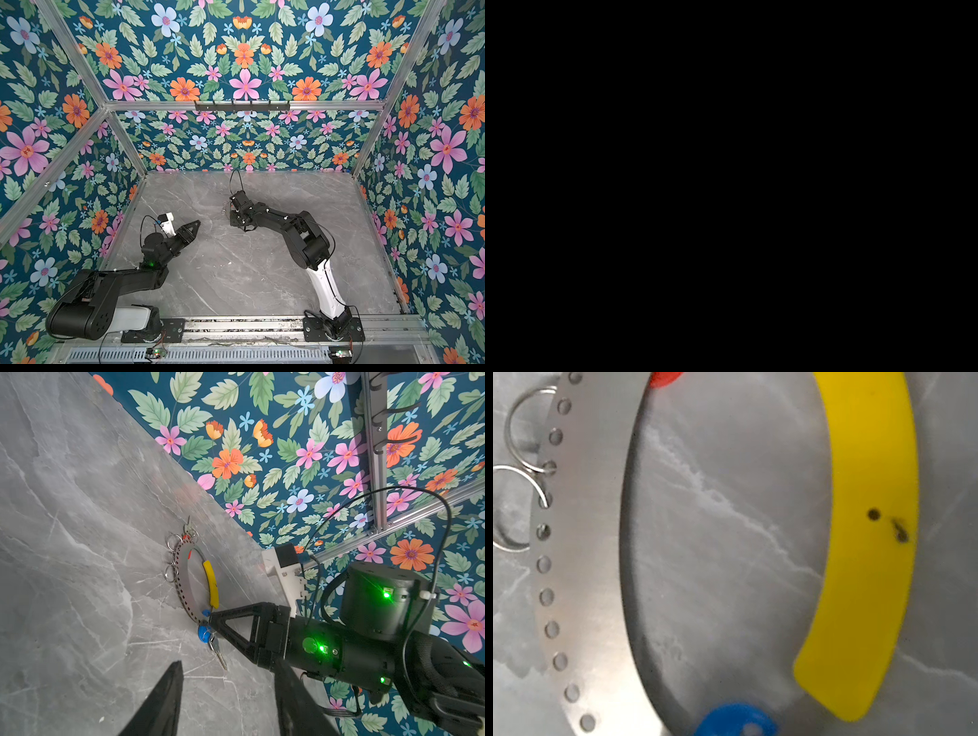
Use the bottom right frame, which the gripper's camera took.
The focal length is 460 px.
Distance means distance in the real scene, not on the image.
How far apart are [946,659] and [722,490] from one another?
6.1cm

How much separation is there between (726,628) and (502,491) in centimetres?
7.5

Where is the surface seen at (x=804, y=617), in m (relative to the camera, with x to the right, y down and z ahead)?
(0.016, 0.014, 0.112)

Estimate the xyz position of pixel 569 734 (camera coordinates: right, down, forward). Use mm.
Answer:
(-45, 45, 118)

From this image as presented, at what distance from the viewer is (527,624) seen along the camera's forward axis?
0.401ft

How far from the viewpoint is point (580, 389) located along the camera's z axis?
124mm

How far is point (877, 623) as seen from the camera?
106mm

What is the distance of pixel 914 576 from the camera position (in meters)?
0.109

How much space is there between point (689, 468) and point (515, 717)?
81mm

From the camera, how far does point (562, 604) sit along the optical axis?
12.1cm

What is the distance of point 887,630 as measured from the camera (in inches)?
4.17

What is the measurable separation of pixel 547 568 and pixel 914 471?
0.095 metres

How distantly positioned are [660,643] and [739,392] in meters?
0.063

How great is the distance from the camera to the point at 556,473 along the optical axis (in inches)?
4.87

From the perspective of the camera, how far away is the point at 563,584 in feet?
0.397

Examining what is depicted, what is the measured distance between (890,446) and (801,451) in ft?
0.064

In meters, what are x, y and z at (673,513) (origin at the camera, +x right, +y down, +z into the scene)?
(-0.016, -0.010, 0.118)

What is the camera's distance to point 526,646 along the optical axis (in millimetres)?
122
